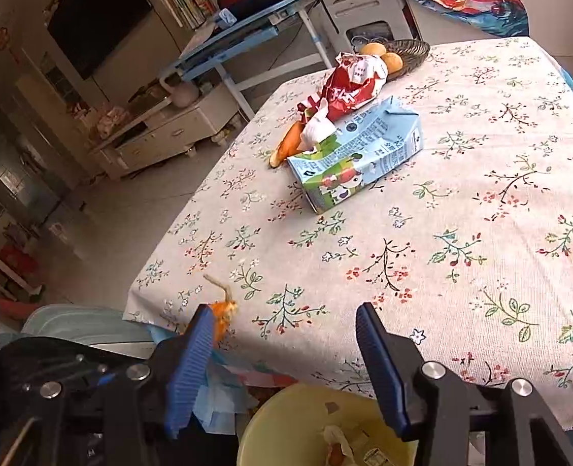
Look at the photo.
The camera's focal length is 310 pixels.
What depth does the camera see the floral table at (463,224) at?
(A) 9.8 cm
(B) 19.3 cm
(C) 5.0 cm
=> (B) 19.3 cm
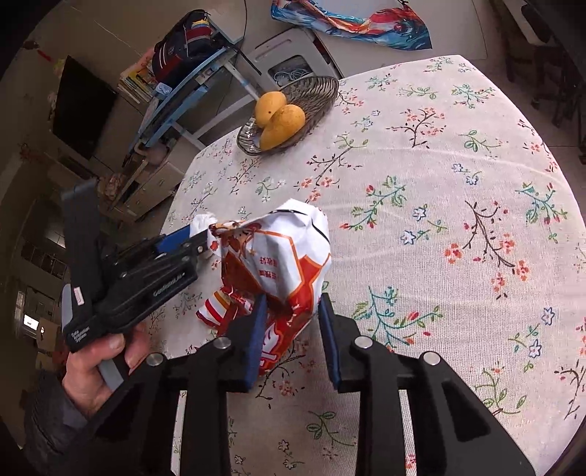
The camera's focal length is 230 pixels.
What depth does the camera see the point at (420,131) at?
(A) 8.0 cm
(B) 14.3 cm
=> (B) 14.3 cm
